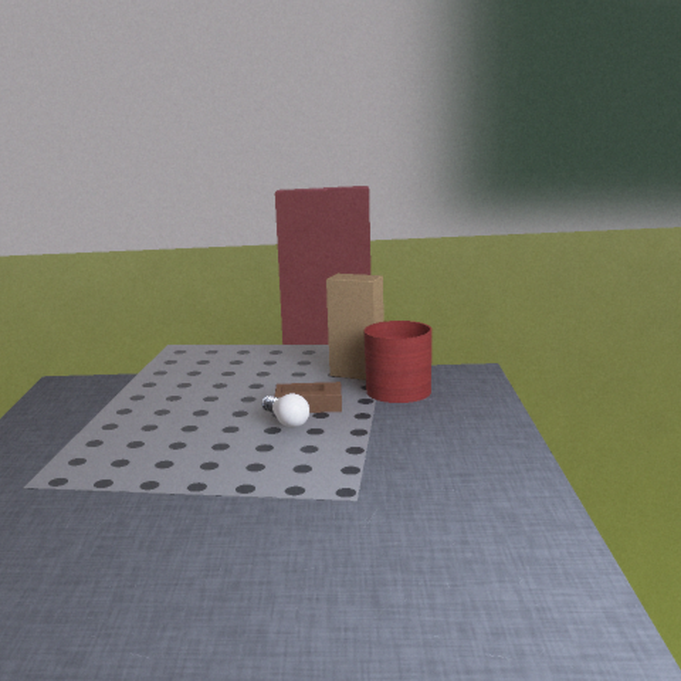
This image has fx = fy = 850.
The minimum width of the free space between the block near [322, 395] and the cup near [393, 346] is 3cm.
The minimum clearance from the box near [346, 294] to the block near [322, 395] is 7cm.
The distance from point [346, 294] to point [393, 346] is 11cm.
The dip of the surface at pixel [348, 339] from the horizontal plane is 90°.
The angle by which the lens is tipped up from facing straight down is 73°.
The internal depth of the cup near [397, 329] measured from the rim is 7cm.
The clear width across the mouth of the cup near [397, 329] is 7cm.
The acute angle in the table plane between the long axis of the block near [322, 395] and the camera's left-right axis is 1°.
